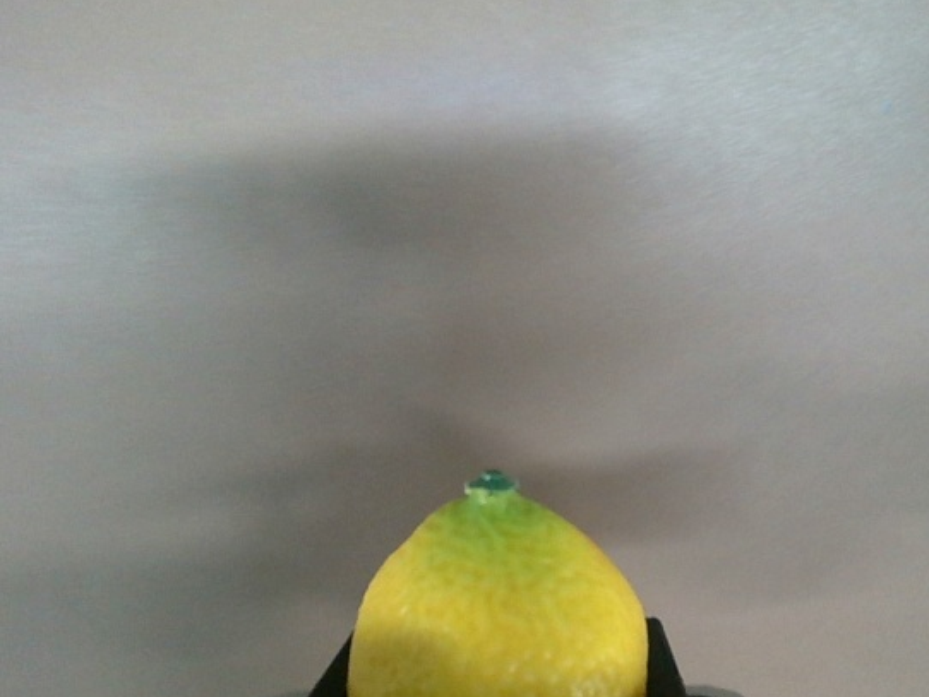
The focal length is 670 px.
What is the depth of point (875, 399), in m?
0.203
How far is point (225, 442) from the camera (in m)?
0.216
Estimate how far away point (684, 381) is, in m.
0.203
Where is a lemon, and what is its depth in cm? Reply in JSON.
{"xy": [497, 679], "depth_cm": 11.0}
